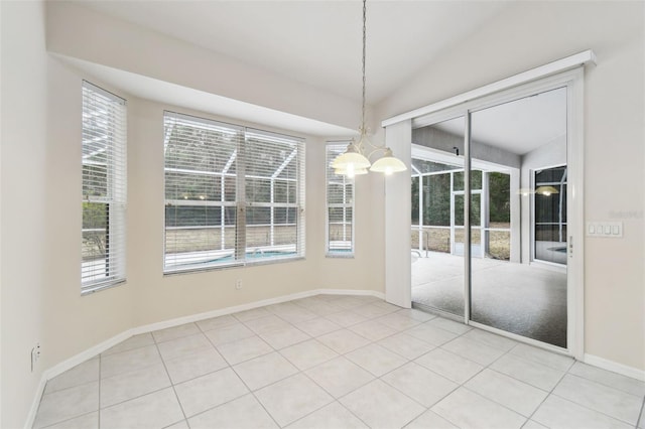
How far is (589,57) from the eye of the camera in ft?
7.64

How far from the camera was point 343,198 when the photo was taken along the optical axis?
15.1 ft

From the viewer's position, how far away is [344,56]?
3359mm

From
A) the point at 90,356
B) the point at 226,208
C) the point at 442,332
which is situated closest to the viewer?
the point at 90,356

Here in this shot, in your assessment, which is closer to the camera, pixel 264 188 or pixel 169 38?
pixel 169 38

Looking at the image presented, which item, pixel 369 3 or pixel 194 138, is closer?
pixel 369 3

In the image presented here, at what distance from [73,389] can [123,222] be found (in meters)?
1.51

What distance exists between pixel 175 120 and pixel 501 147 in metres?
3.78

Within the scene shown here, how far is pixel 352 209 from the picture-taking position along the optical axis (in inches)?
181

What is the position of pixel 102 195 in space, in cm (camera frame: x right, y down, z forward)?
(-216, -18, 279)

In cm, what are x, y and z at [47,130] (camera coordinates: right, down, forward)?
(-223, -68, 231)

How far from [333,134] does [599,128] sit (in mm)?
3012

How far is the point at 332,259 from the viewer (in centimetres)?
459

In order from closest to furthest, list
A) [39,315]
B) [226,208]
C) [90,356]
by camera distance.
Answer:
[39,315]
[90,356]
[226,208]

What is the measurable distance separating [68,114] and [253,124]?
1957 millimetres

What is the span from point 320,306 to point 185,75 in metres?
3.23

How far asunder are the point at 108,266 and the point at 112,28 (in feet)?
7.25

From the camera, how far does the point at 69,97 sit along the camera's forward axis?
2.46 m

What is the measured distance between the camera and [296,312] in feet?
12.4

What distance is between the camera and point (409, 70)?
372cm

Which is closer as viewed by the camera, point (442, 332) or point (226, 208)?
point (442, 332)

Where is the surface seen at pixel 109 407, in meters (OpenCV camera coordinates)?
(-1.46, 1.32, 1.94)

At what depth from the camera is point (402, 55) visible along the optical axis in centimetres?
344
